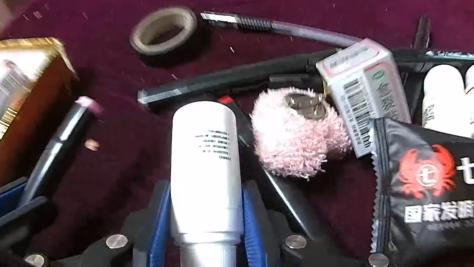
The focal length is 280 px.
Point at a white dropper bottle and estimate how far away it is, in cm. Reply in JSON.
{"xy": [206, 196], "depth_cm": 10.0}
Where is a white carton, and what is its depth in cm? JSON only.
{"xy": [362, 79], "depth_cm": 10.7}
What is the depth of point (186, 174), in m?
0.11
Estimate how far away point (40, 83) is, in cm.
18.5
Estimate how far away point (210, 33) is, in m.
0.23
